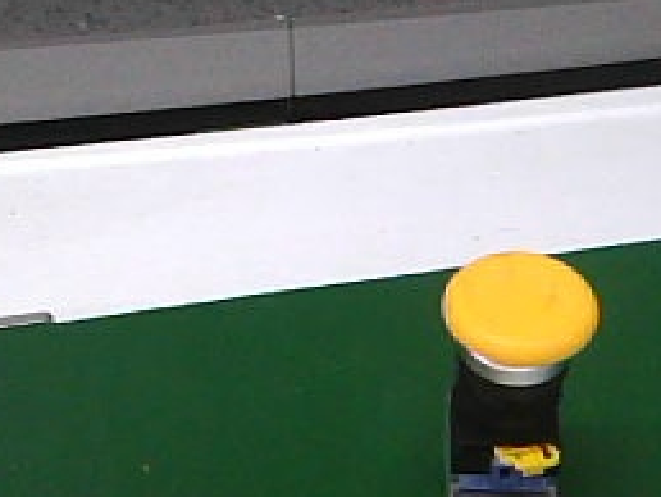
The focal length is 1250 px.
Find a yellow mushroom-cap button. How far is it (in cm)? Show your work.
Location: (521, 311)
Opposite edges: (444, 309), (598, 309)
Size in pixels = 598 - 444 = 154 px
True size ≈ 3.7 cm
Distance = focal length × true size / size in pixels = 1250 × 3.7 / 154 = 30.0 cm
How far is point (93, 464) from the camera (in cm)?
37.0
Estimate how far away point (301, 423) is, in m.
0.380
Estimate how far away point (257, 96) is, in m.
0.586
